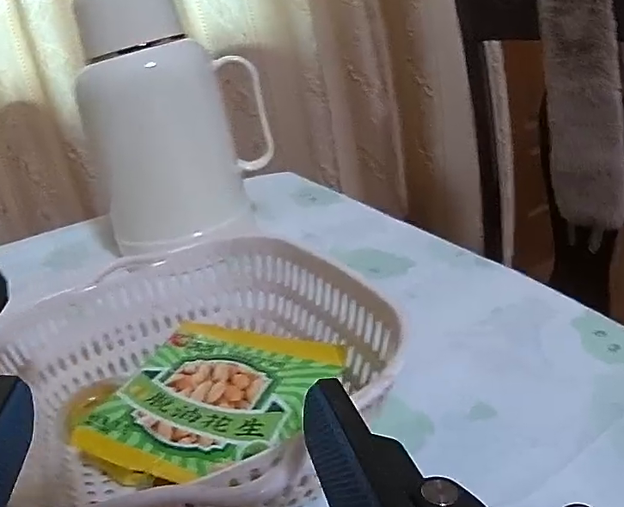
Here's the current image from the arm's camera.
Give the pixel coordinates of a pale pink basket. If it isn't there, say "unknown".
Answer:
column 370, row 317
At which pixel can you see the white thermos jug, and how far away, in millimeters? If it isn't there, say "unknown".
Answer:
column 160, row 119, 383 millimetres
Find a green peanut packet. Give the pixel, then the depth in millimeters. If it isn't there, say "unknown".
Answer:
column 215, row 408, 202 millimetres
